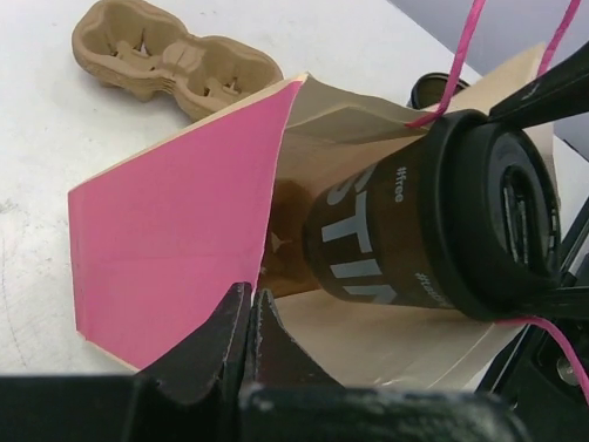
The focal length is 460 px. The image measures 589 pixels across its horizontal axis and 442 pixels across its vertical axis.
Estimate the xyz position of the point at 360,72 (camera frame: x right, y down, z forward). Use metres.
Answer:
(0.088, -0.199, 0.635)

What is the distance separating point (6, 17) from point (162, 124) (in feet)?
0.717

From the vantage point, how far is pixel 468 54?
76.6 cm

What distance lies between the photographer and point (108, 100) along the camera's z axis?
1.616 ft

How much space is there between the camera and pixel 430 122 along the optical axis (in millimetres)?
198

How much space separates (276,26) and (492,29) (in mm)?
336

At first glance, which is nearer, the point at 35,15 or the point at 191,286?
the point at 191,286

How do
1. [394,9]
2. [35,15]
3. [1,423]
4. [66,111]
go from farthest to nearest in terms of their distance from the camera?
[394,9], [35,15], [66,111], [1,423]

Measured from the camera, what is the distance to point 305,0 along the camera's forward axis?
676mm

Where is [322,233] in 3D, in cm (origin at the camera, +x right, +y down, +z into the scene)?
(1.3, 0.7, 22.9)

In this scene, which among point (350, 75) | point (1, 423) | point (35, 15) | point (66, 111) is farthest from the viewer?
point (350, 75)

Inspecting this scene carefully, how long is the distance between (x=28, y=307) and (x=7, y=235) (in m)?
0.072

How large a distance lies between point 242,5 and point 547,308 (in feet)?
1.922

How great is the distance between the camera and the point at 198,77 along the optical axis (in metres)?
0.487

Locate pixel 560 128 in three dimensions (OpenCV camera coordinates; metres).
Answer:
(0.408, -0.142, 0.737)

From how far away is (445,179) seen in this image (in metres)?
0.170

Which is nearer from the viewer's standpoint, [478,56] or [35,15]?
[35,15]

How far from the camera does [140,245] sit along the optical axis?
0.210m

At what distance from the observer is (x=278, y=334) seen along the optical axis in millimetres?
100

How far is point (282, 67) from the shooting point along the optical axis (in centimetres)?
59.5

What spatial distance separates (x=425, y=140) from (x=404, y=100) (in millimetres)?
484

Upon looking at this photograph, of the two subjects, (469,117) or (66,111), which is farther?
(66,111)

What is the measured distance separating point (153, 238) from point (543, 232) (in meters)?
0.163
